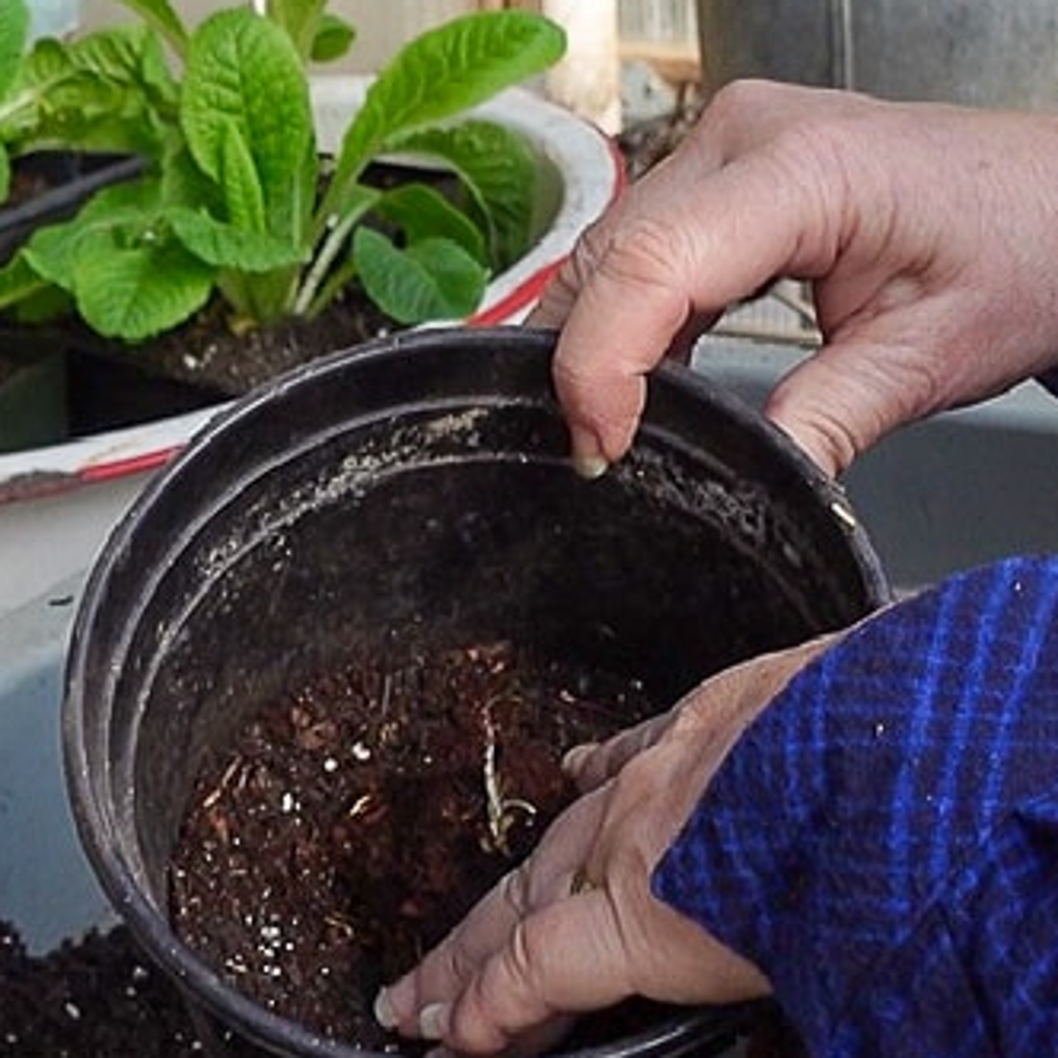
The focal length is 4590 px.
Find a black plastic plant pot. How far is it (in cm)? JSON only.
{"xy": [428, 572], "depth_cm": 103.6}
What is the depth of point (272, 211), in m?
1.481
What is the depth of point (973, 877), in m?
0.821
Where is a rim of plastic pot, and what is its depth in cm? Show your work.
Position in the image: (278, 447)
Endpoints: (234, 1021), (540, 333)
Size in the image = sqrt((540 - 234)^2 + (1021 - 333)^2) = 753 px
Real size ≈ 15.9 cm
Distance from the camera = focal length * real size / size in the image = 4590 * 15.9 / 753 = 96.9 cm
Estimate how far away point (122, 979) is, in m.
1.110
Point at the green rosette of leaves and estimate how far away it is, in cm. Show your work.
Position in the image: (266, 132)
Endpoints: (36, 234), (559, 55)
Size in the image = sqrt((559 - 36)^2 + (234 - 55)^2) = 553 px
Real size ≈ 18.1 cm
Distance from the camera = focal length * real size / size in the image = 4590 * 18.1 / 553 = 150.2 cm
